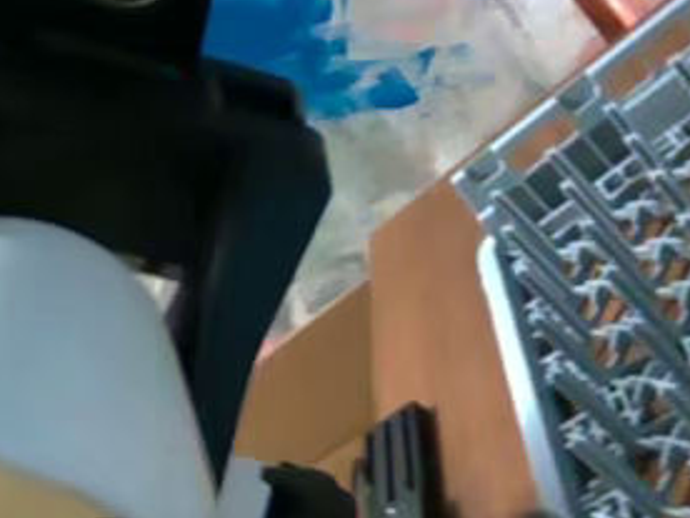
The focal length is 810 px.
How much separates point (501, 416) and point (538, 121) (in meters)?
0.24

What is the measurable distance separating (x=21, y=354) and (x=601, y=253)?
0.58 metres

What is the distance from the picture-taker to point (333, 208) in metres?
1.00

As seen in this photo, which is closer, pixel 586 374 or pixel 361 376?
pixel 586 374

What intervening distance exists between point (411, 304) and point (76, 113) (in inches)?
27.04

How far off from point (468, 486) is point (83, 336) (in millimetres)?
534

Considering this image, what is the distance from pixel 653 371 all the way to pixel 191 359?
0.44 meters

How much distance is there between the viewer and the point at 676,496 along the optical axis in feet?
1.51

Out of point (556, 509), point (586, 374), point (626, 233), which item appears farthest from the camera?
point (626, 233)

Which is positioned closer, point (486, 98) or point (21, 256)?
point (21, 256)

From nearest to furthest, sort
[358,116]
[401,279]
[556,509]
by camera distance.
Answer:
[556,509]
[401,279]
[358,116]

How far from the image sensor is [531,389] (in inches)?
22.80

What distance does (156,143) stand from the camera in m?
0.16

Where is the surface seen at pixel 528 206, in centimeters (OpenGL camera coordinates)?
(15.5, 4.4, -70.2)

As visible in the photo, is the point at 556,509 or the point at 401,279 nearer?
the point at 556,509

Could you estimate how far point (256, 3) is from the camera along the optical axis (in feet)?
2.84

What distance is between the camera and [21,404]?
84 millimetres

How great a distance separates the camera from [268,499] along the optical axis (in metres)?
0.47

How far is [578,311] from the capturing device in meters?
0.61

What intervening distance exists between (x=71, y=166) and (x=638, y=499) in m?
0.41

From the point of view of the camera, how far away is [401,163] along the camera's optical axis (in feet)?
3.18

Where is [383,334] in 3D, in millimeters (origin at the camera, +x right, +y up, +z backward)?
(38, -77, -827)

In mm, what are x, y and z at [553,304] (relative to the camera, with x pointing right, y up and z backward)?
(157, -35, -622)
